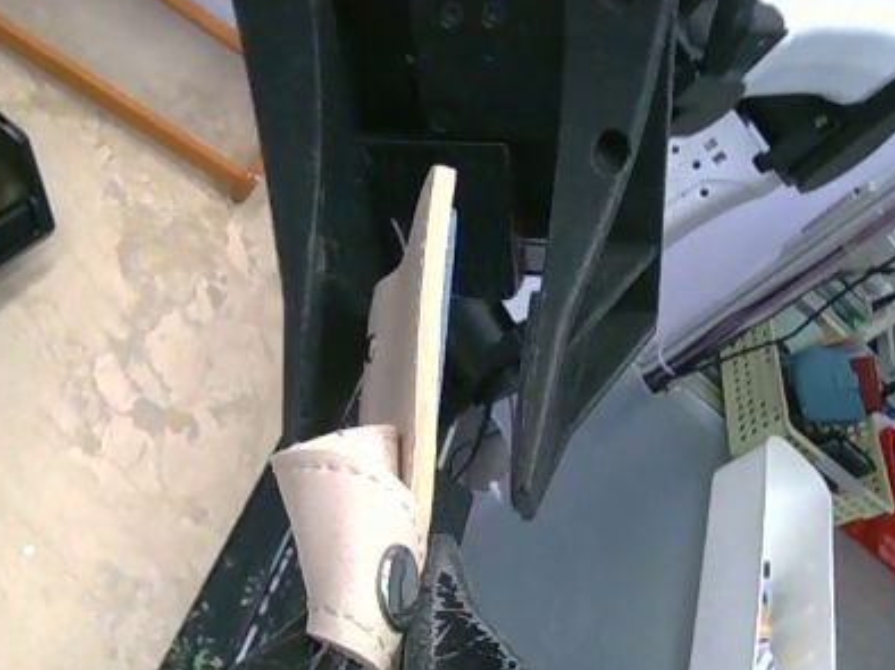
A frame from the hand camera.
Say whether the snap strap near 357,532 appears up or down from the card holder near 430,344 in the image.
Down
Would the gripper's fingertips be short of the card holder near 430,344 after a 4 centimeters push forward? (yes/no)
No
